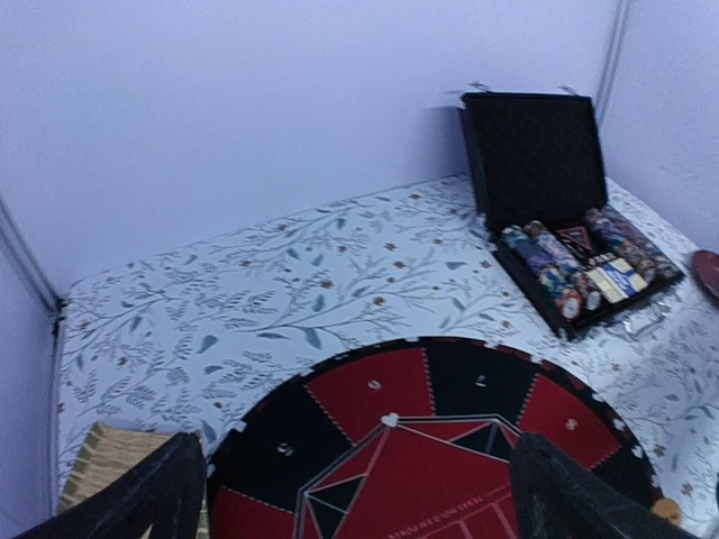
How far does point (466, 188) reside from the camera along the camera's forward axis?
2.242ft

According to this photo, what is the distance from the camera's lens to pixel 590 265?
50.1cm

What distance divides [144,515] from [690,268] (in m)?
0.807

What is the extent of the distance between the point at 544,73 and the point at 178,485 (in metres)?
0.836

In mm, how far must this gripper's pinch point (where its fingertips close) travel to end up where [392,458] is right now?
276

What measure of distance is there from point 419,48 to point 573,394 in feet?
1.731

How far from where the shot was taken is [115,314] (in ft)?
1.508

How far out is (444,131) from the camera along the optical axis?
64.4 centimetres

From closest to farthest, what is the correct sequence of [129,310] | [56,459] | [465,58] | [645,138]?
1. [56,459]
2. [129,310]
3. [465,58]
4. [645,138]

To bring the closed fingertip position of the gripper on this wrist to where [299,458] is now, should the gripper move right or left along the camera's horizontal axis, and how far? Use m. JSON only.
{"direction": "left", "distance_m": 0.055}

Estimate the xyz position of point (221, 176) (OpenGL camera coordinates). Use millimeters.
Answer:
(-196, 128, -527)

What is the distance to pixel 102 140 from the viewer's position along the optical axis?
0.413m

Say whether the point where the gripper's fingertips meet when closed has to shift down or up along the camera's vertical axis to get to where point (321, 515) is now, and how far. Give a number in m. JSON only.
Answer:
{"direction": "down", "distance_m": 0.172}

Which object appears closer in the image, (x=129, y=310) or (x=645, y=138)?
(x=129, y=310)

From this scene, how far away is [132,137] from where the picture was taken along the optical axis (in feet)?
1.412

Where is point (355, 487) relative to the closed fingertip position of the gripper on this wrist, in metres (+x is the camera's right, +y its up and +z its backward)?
(-0.001, -0.153, -0.218)

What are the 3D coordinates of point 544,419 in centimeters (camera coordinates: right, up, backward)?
(20.0, -16.5, -35.2)

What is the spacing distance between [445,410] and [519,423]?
0.268 ft

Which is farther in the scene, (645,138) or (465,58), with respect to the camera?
(645,138)

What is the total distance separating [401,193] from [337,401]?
40.6 cm

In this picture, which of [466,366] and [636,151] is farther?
[636,151]

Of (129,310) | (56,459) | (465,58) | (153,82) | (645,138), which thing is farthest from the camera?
(645,138)

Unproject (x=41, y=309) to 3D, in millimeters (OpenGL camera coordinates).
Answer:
(-502, -71, -464)

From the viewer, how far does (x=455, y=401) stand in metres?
0.376

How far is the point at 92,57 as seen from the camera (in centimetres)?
34.3

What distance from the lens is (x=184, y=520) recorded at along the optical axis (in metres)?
0.077

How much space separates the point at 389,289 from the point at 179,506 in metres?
0.431
